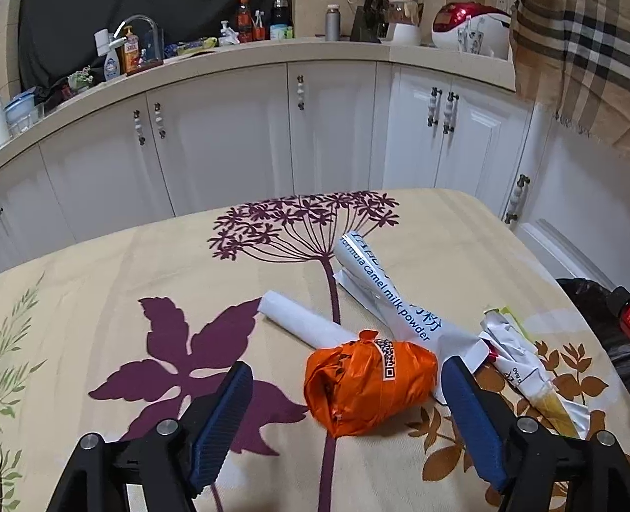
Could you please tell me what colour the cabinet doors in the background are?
White or light grey.

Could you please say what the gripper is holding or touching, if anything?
The gripper doesn't appear to be holding anything; its fingers are open in front of a crumpled wrapper.

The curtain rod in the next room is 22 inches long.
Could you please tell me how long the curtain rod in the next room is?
The curtain rod in the next room is 22 inches long.

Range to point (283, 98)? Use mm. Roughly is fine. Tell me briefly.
The z-distance from the camera to point (283, 98) is 855 millimetres.

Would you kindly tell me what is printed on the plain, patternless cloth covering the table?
The cloth isn't actually plain, as it is printed with flowers and leaves.

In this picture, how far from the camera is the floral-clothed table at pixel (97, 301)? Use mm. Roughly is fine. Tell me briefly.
The camera is separated from the floral-clothed table at pixel (97, 301) by 198 millimetres.

